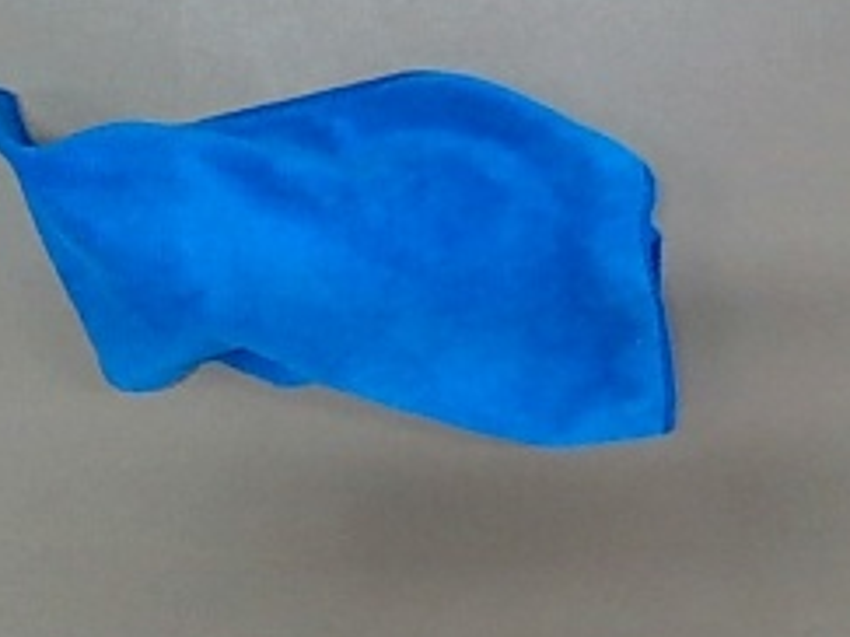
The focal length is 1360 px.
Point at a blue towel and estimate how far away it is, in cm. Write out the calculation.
Pixel: (421, 243)
Edge pixels: (50, 257), (659, 257)
Size in pixels = 659 − 50 = 609 px
Actual size ≈ 23.7 cm
Depth = focal length × actual size ÷ size in pixels = 1360 × 23.7 ÷ 609 = 52.9 cm
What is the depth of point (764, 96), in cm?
55.1
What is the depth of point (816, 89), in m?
0.551
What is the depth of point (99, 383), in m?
0.562
